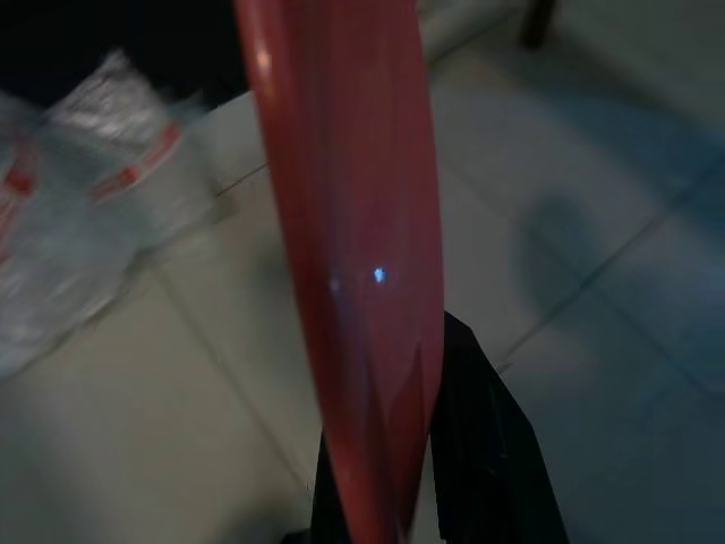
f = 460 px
### The spot at column 704, row 116 or the spot at column 296, row 450, which one's closer?
the spot at column 296, row 450

### The spot at column 273, row 426 or the spot at column 653, row 264, which one's closer?
the spot at column 273, row 426

### The spot at column 655, row 115 or the spot at column 308, row 94, which one's closer?
the spot at column 308, row 94

### Next, the distance between the spot at column 653, row 264 and the spot at column 296, row 450.
26.2 inches

### If I'm looking through this camera, how far away is the spot at column 677, row 232?
32.0 inches

### Compute the norm of the vector from the spot at column 308, row 94 to the spot at column 677, row 232.
36.5 inches

